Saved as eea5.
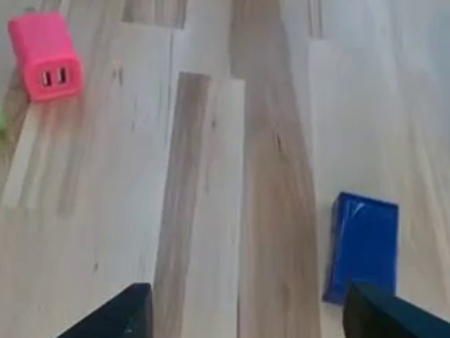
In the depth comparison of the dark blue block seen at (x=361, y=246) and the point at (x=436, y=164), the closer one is the dark blue block seen at (x=361, y=246).
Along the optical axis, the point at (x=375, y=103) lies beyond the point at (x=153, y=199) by 65 mm.
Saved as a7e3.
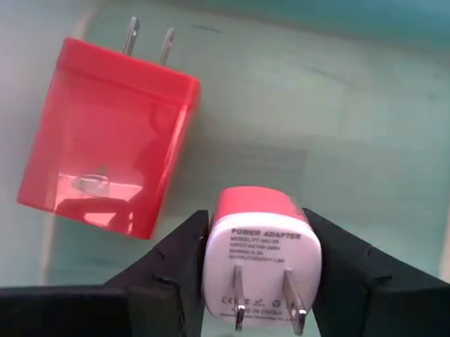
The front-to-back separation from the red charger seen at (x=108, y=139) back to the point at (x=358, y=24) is 29 mm.
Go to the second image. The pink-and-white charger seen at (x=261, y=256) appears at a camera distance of 77 mm.
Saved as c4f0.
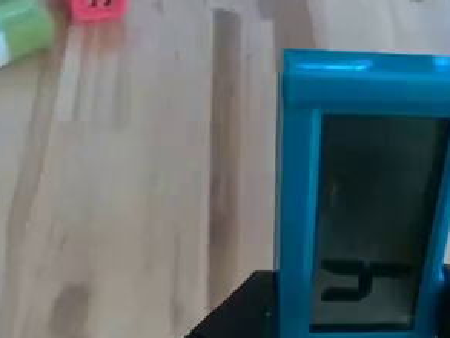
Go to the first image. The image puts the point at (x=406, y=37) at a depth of 396 mm.
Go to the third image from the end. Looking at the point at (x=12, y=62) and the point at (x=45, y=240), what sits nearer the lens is the point at (x=45, y=240).
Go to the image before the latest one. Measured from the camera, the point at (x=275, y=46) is 124 mm away.
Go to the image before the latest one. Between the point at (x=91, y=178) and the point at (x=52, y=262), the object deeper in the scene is the point at (x=52, y=262).
